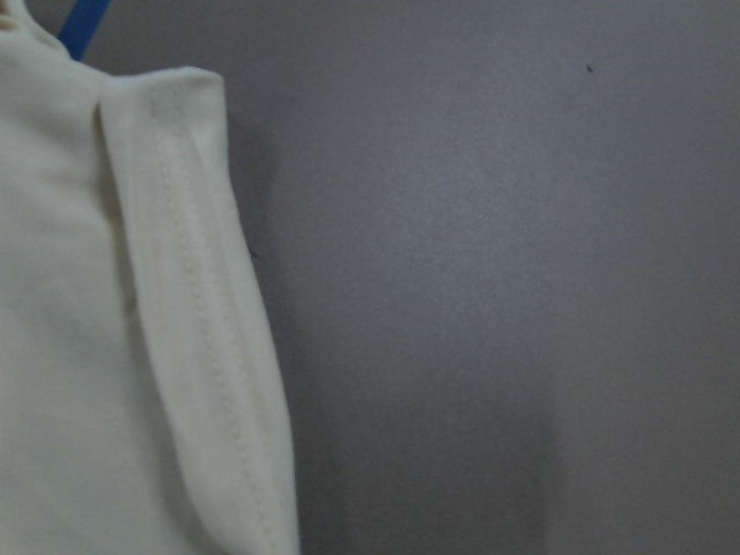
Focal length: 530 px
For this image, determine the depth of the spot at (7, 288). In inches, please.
6in.
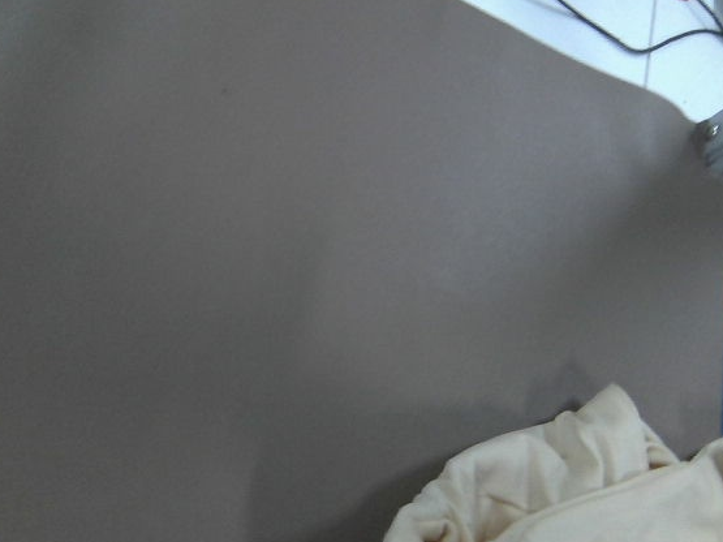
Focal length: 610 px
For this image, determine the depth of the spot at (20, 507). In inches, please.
7in.
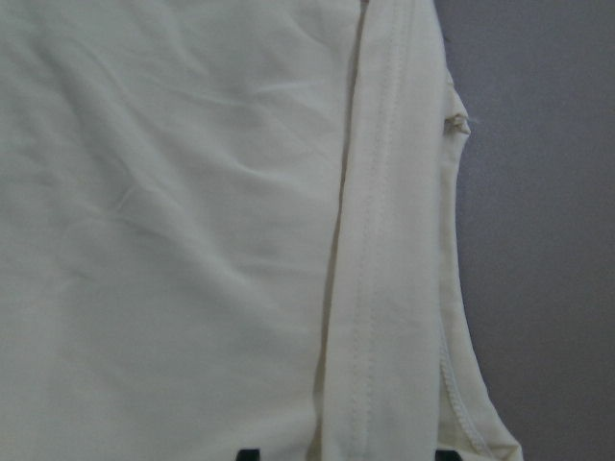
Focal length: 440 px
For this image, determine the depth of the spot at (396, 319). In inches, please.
7in.
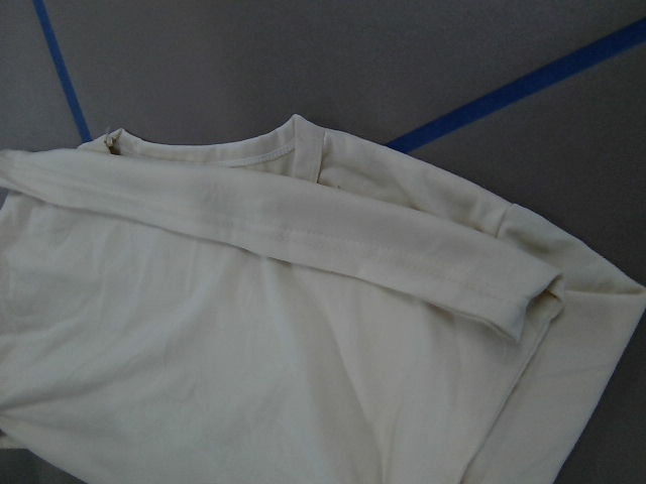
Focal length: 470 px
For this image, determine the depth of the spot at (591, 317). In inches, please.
9in.
